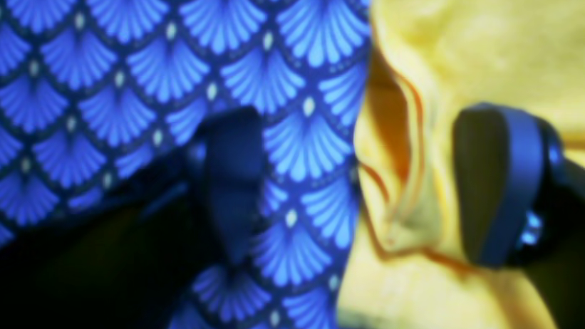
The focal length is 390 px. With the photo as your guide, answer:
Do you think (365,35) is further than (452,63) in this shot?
Yes

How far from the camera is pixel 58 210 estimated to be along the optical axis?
174mm

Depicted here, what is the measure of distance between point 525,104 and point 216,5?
108mm

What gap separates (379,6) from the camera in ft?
0.334

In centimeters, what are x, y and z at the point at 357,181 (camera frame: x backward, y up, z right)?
(-12.9, -0.6, 2.2)

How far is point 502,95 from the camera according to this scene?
9.8 cm

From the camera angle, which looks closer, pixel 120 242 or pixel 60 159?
pixel 120 242

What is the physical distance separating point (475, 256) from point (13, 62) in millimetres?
187

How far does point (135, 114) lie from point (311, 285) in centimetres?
9.1

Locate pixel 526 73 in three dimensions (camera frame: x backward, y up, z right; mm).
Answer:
(-96, 25, 64)

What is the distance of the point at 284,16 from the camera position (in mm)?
131

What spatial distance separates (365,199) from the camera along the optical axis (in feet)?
0.414

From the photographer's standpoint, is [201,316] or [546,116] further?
[201,316]

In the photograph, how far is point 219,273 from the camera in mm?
152

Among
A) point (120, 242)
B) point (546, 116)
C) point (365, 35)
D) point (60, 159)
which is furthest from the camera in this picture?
point (60, 159)

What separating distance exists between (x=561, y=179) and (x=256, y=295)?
11.1 centimetres

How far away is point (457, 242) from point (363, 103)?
2.06 inches

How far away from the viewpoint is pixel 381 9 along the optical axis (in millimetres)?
102

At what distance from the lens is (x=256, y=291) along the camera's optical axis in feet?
0.482

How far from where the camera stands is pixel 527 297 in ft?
0.319

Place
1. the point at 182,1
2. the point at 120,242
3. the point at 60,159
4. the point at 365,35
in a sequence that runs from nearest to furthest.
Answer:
the point at 120,242 → the point at 365,35 → the point at 182,1 → the point at 60,159

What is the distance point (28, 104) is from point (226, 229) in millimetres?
125

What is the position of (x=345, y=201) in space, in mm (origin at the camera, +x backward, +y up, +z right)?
(-131, -13, 19)
